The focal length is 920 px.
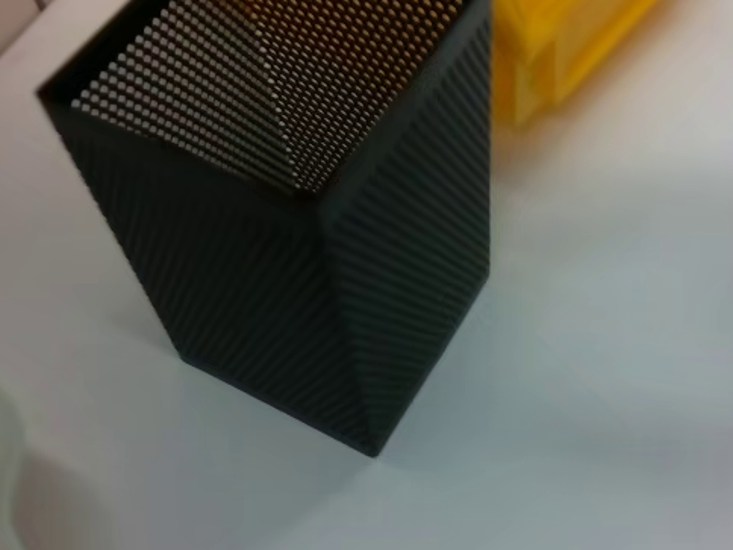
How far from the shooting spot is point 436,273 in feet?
0.793

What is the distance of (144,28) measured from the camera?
214 millimetres

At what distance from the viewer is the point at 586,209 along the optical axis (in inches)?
11.75

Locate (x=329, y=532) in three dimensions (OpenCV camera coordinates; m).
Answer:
(-0.010, 0.070, 0.247)

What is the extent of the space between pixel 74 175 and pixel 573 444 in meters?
0.197

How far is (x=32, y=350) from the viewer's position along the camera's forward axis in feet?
0.954

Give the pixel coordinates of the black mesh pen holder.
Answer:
(296, 188)

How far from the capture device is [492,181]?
0.310m

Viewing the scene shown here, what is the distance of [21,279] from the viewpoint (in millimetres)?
307

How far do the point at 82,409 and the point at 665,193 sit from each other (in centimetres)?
19.4

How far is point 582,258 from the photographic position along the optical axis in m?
0.288

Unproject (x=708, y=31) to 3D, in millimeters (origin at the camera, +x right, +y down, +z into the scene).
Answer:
(119, -85, 335)

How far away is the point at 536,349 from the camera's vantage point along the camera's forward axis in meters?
0.272

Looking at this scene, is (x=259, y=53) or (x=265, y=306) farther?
(x=259, y=53)

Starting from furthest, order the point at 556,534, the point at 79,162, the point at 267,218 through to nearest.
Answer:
the point at 556,534 > the point at 79,162 > the point at 267,218

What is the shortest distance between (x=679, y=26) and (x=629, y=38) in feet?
0.058

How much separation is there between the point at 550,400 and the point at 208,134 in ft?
0.395

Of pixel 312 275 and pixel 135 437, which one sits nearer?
pixel 312 275
